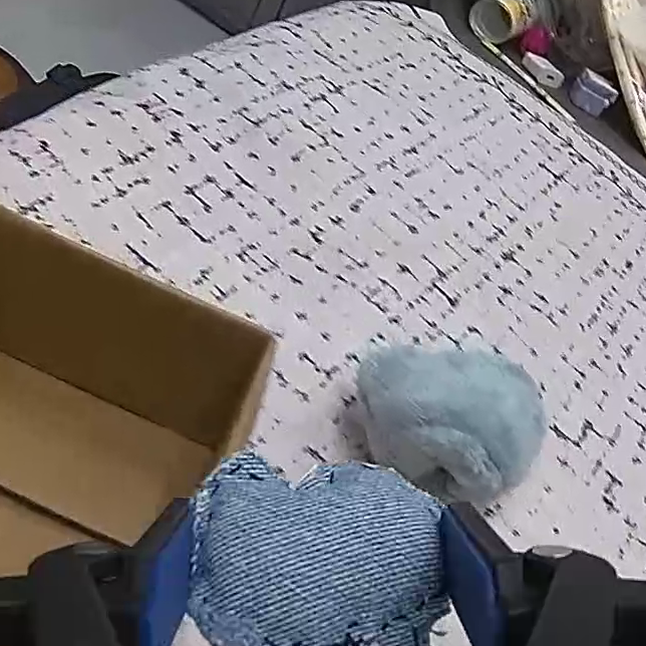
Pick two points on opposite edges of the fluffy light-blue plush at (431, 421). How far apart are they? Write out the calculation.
Real size ≈ 9.7 cm
Endpoints: (356, 412), (542, 435)
Size in the image = √((542 - 356)² + (435 - 412)²) = 187 px
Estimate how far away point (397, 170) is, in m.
0.58
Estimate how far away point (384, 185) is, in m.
0.56
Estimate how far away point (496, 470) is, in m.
0.36
